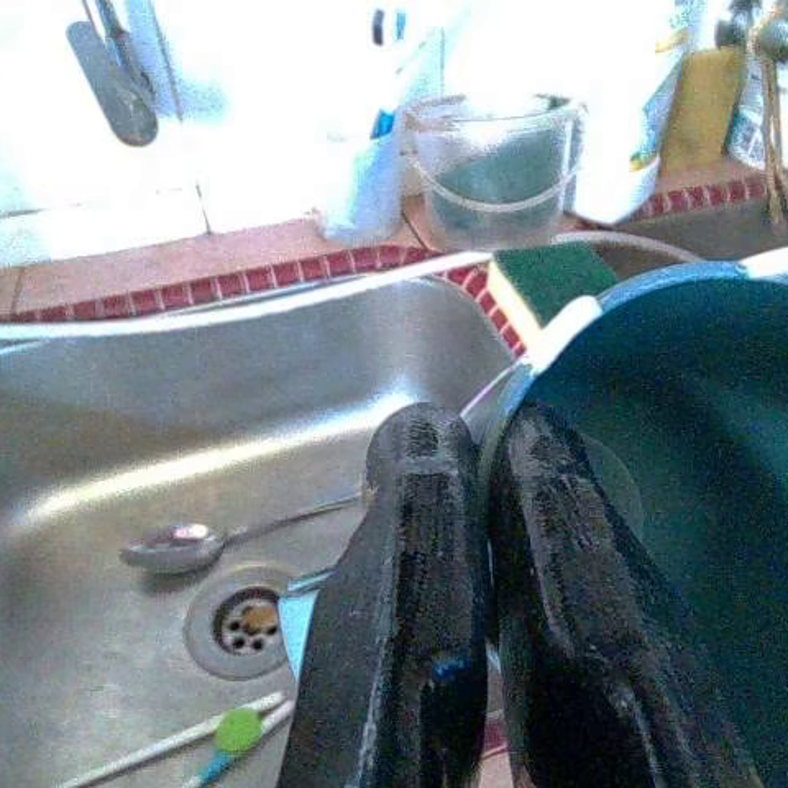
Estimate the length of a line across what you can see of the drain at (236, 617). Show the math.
True span ≈ 7.9 cm
Edges: (230, 679), (243, 564)
Apparent span = √((243 - 230)² + (679 - 564)²) = 116 px
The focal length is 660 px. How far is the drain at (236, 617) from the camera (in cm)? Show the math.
Distance from the camera = focal length × true span / apparent span = 660 × 7.9 / 116 = 44.9 cm
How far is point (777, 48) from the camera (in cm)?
50.0
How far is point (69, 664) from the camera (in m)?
0.424
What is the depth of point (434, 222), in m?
0.465
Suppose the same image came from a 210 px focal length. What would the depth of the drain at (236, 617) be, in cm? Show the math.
Distance from the camera = focal length × true span / apparent span = 210 × 7.9 / 116 = 14.3 cm
